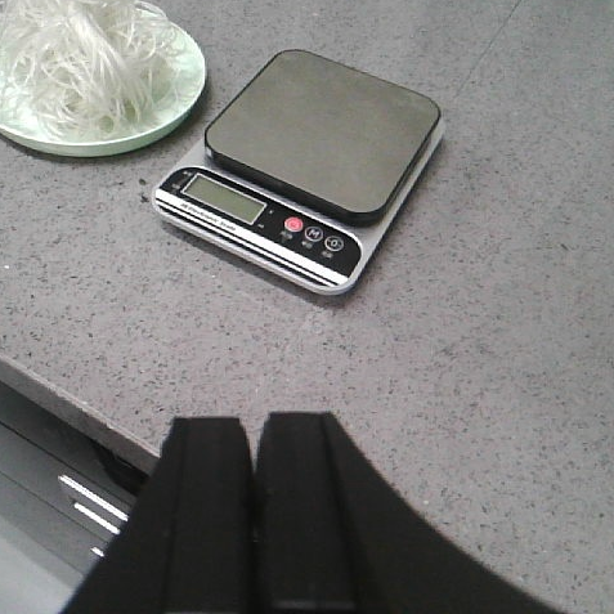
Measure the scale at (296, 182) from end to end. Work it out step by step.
Real size ~ 14.1 cm
Edge pixels: (220, 113), (394, 215)
Apparent size = sqrt((394 - 220)**2 + (215 - 113)**2) = 202 px
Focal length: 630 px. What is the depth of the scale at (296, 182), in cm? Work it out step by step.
Depth = focal length * real size / apparent size = 630 * 14.1 / 202 = 44.0 cm
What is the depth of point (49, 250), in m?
0.412
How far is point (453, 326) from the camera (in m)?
0.400
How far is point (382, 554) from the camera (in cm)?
7.4
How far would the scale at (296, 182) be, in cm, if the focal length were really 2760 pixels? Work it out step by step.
Depth = focal length * real size / apparent size = 2760 * 14.1 / 202 = 192.7 cm
